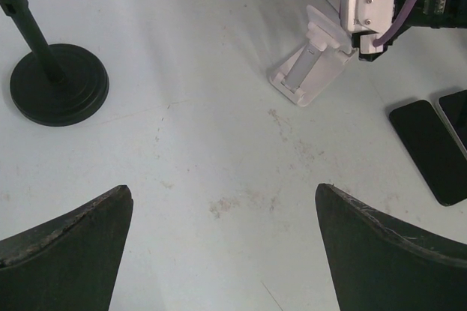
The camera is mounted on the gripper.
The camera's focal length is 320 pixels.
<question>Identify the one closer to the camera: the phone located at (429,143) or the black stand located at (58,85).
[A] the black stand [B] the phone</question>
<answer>[A] the black stand</answer>
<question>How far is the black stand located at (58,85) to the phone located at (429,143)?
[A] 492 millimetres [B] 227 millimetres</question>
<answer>[A] 492 millimetres</answer>
